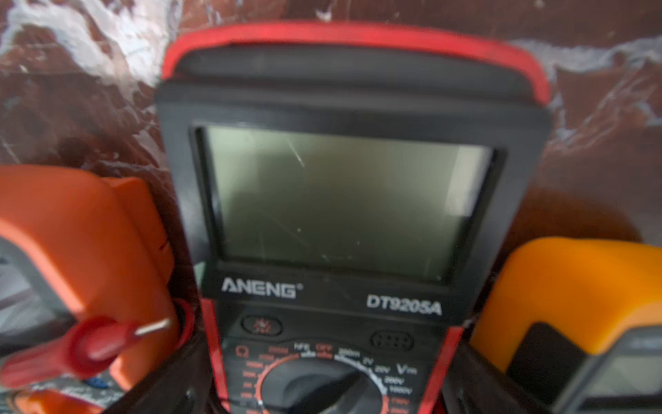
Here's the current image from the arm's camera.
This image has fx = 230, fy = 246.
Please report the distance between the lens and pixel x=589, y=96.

Approx. 71 mm

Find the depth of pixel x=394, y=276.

Approx. 62 mm

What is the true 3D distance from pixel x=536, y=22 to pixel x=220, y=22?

Approx. 91 mm

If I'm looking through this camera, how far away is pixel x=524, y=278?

Approx. 73 mm

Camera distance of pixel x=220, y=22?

Approx. 70 mm

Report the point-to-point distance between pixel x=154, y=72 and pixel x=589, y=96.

Approx. 138 mm

